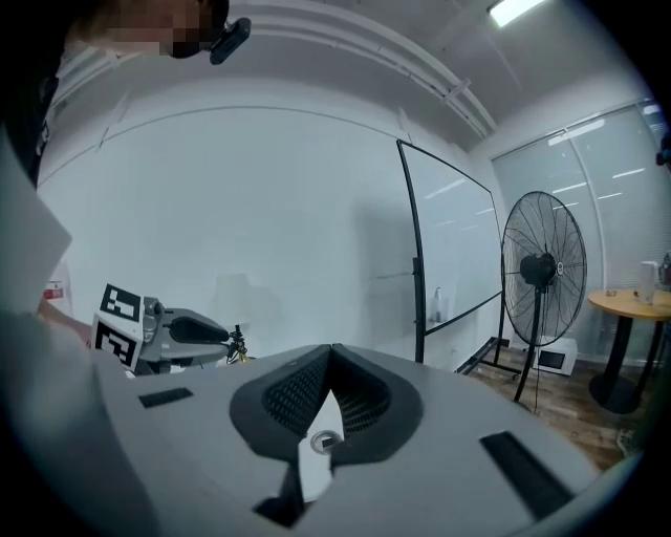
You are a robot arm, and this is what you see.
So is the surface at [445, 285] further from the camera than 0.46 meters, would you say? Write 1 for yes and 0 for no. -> 1
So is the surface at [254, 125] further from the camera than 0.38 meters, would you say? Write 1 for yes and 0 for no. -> 1
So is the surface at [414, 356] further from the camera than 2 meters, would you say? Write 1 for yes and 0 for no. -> 0
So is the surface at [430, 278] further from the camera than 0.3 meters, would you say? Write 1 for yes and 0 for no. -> 1
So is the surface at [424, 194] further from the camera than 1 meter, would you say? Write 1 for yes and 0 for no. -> 0
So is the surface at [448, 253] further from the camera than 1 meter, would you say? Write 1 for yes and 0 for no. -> 0
